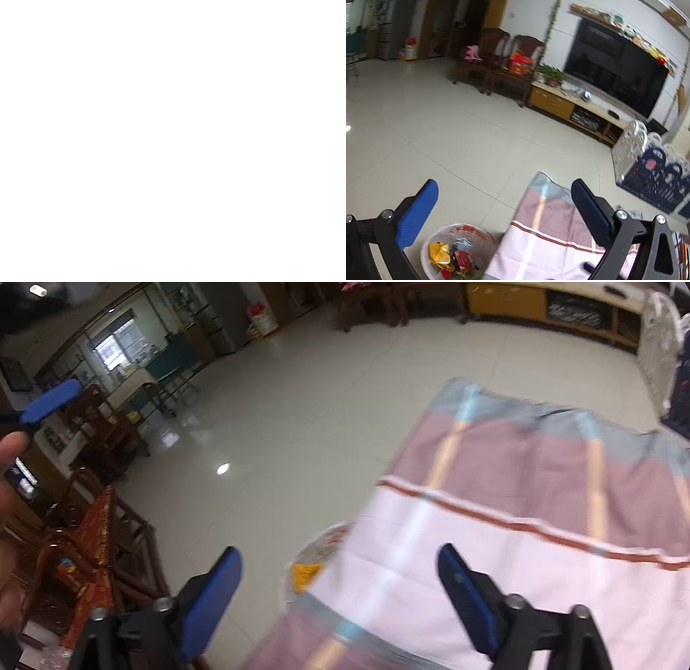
the cloth-covered table at pixel (549, 250)/the pale tiled floor at pixel (431, 136) farther from lens	The pale tiled floor.
the TV at pixel (616, 70)/the red pack at pixel (462, 259) farther from lens	The TV.
the low cabinet at pixel (563, 101)/pixel (582, 154) farther from lens	The low cabinet at pixel (563, 101).
